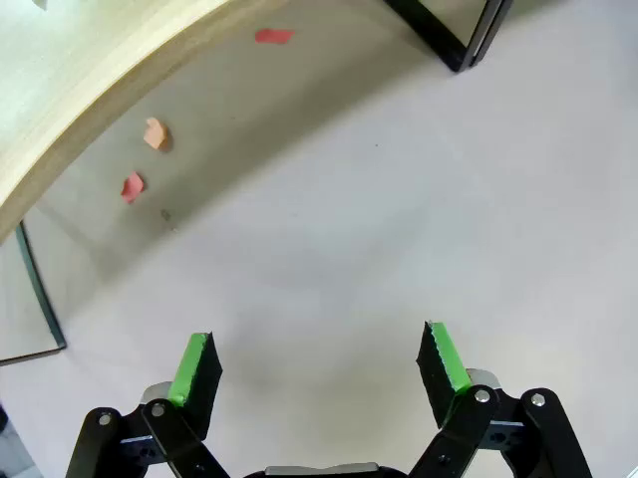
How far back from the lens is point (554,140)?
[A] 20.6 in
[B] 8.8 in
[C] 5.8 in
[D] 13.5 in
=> [B] 8.8 in
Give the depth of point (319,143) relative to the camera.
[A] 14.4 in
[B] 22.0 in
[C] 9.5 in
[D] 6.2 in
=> [C] 9.5 in
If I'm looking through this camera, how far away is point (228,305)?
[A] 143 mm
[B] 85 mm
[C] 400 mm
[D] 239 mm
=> [D] 239 mm
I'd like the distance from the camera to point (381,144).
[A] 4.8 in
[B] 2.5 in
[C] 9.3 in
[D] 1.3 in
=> [C] 9.3 in
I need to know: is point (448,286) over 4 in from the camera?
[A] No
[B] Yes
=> [B] Yes
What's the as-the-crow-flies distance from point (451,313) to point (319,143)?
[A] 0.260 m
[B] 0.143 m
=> [B] 0.143 m
